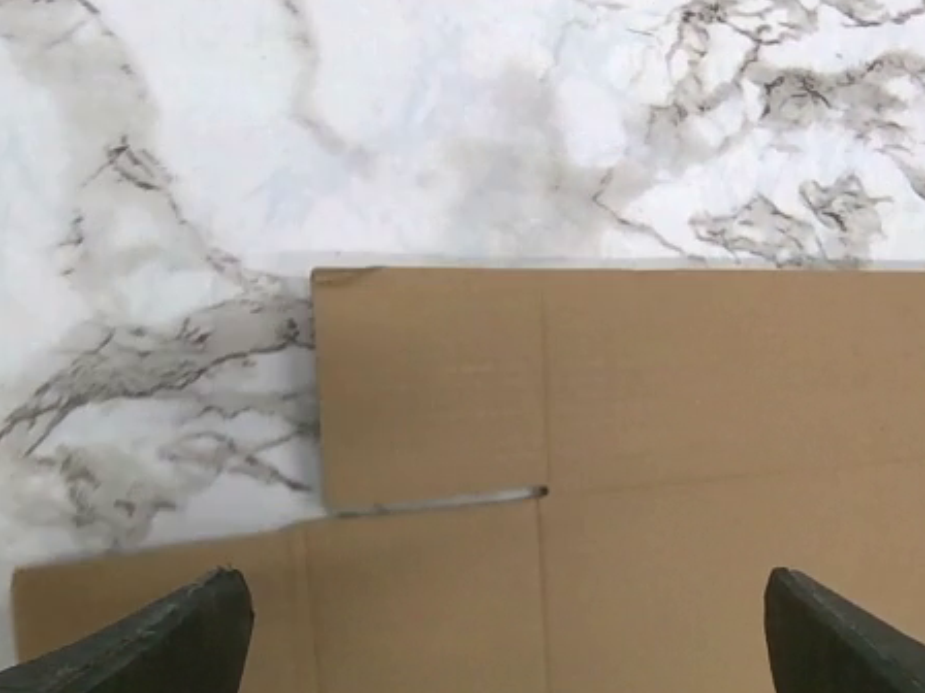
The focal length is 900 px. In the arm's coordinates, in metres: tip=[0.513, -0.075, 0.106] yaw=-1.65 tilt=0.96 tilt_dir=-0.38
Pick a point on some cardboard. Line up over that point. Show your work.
Cardboard: at (876, 430)
Where the gripper would land: (384, 559)
Error right in the image ≈ 0.158 m
Error up in the image ≈ 0.038 m
Image right, in the arm's axes = (cos(yaw), sin(yaw)) = (cos(-1.65), sin(-1.65)) = (-0.079, -0.997)
Image up, in the arm's axes = (-sin(yaw), cos(yaw)) = (0.997, -0.079)
Move = error right × image right + error up × image up = 0.158 × (-0.079, -0.997) + 0.038 × (0.997, -0.079) = (0.025, -0.161) m
Target = tip + move = (0.513, -0.075) + (0.025, -0.161) = (0.538, -0.236) m
Distance to move = √(0.025² + (-0.161)²) = 0.163 m
Lined up to begin with (within 0.02 m)? 0.163 ≥ 0.02, so no
